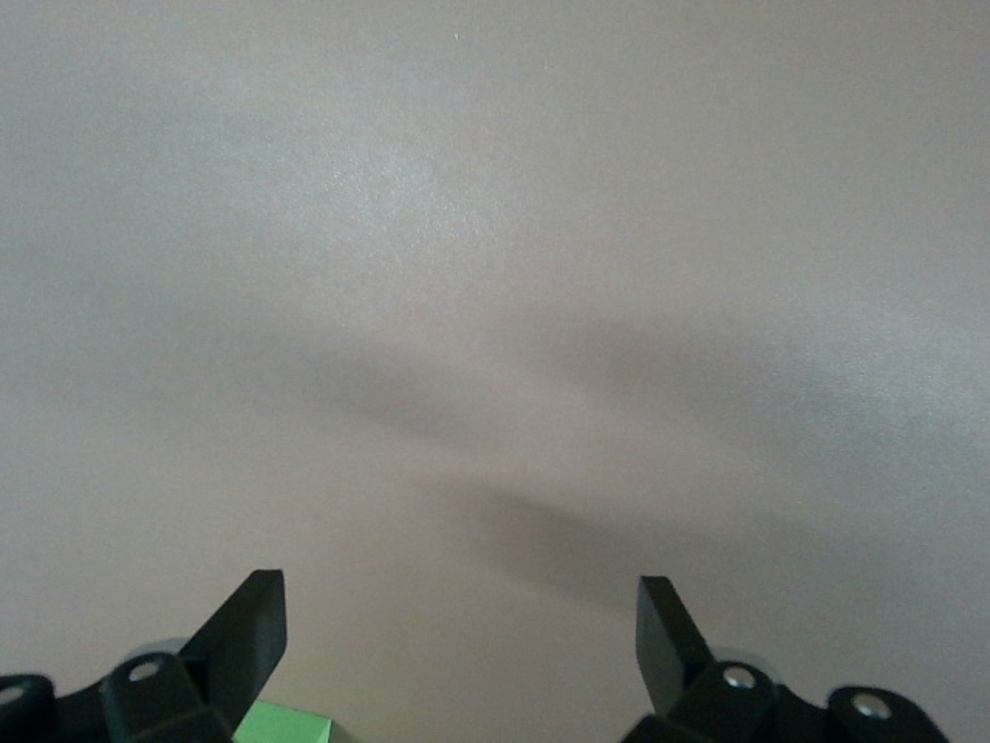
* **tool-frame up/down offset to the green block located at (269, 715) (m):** down 0.116
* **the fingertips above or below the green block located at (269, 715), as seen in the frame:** above
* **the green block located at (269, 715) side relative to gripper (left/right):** left
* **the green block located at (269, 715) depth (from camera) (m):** 0.294
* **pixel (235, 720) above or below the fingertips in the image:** below
